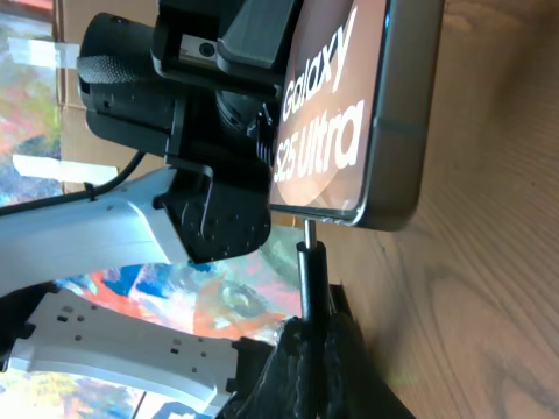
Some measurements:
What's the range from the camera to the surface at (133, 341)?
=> Depth: 14.3 in.
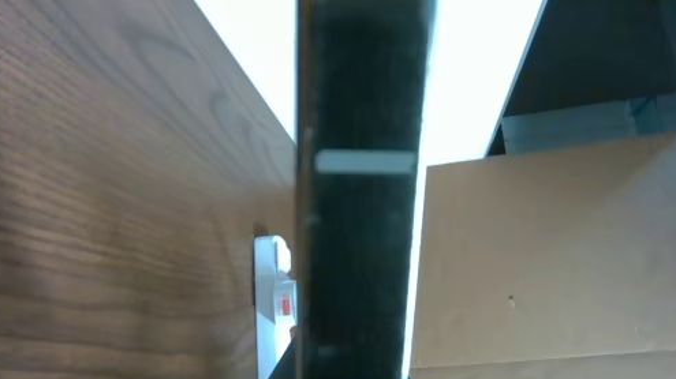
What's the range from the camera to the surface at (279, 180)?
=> Depth: 26.5 in.
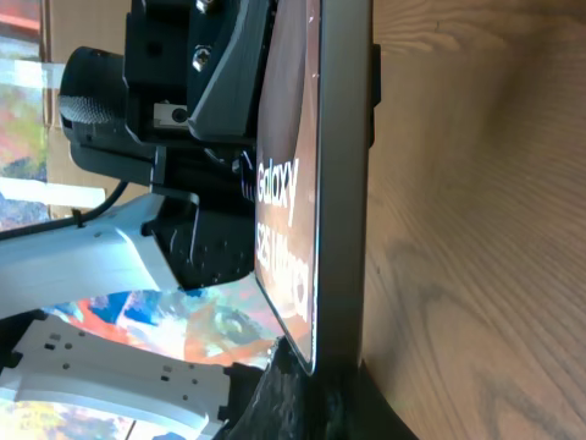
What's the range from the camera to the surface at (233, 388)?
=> Depth: 16.0 in.
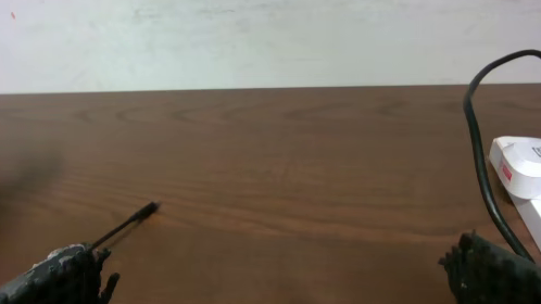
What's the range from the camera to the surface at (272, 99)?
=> Depth: 22.9 in.
